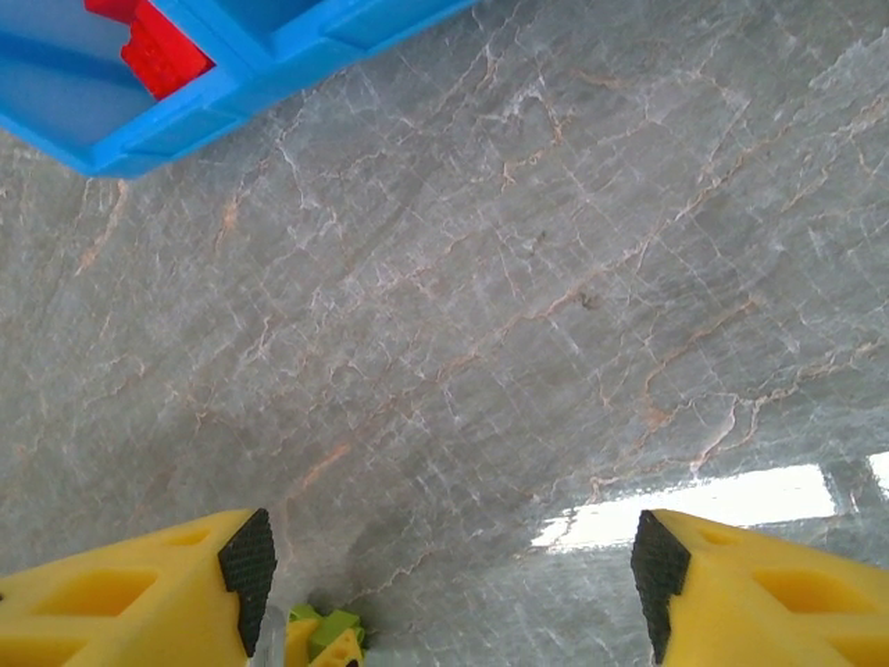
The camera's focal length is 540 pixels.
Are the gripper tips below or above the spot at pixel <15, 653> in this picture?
Above
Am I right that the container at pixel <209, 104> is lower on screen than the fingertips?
No
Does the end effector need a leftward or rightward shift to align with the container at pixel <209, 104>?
Left
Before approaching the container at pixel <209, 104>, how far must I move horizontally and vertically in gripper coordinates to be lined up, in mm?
Left 124 mm / up 55 mm
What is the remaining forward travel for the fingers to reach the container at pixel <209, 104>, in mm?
231 mm
